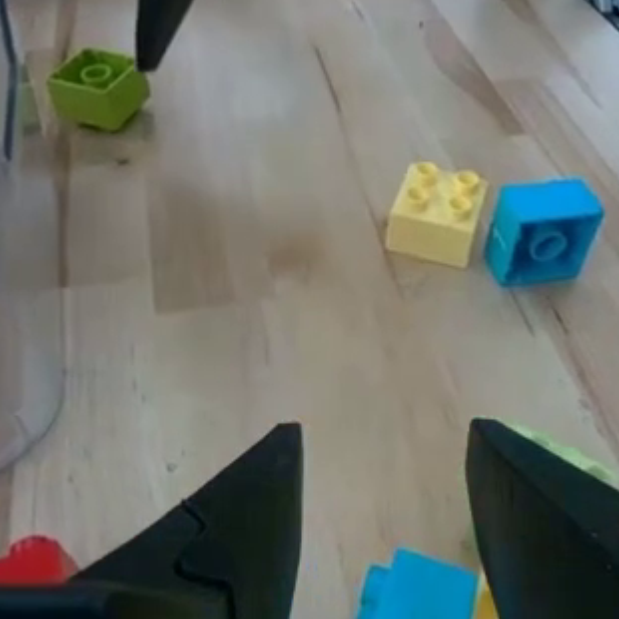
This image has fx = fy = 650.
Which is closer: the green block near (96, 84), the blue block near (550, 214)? The blue block.
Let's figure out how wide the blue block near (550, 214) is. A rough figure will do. Approx. 37 mm.
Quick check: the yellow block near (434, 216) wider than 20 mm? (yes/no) Yes.
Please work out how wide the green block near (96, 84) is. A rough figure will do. Approx. 42 mm.
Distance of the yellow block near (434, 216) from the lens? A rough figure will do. Approx. 237 mm.
